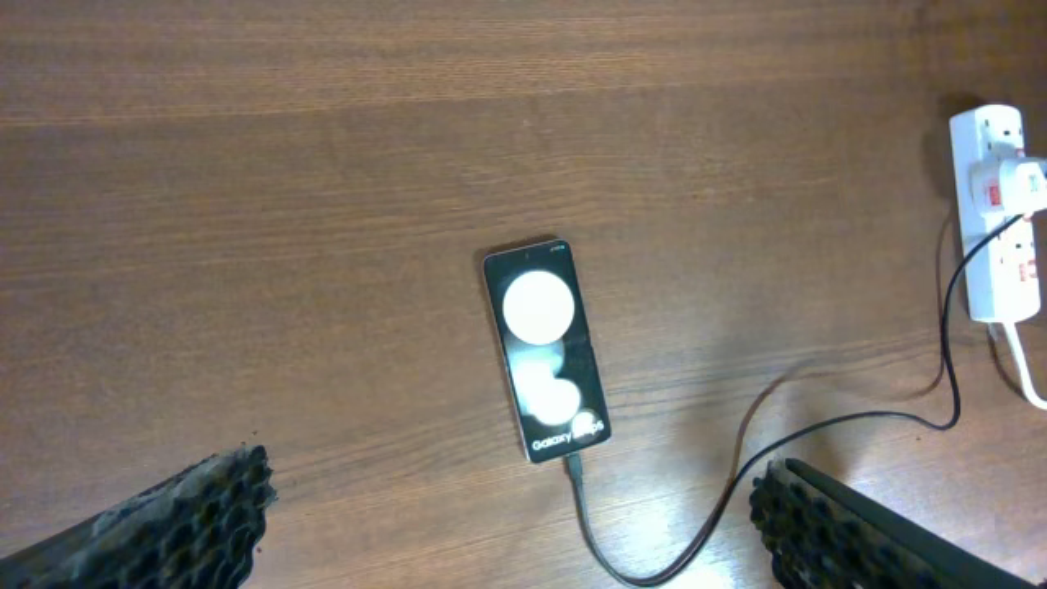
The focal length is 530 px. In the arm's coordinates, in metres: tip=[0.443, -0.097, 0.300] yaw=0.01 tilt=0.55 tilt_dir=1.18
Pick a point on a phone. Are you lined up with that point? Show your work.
Phone: pixel (529, 272)
Where the gripper would land: (425, 360)
Error right in the image ≈ 0.076 m
Error up in the image ≈ 0.067 m
Image right, in the arm's axes = (cos(yaw), sin(yaw)) = (cos(0.01), sin(0.01)) = (1.000, 0.010)
Image up, in the arm's axes = (-sin(yaw), cos(yaw)) = (-0.010, 1.000)
Move = error right × image right + error up × image up = 0.076 × (1.000, 0.010) + 0.067 × (-0.010, 1.000) = (0.075, 0.068) m
New position = tip + move = (0.443, -0.097) + (0.075, 0.068) = (0.518, -0.029) m
Length of the move = √(0.075² + 0.068²) = 0.101 m
Lined up (within 0.02 m)? 0.101 ≥ 0.02, so no
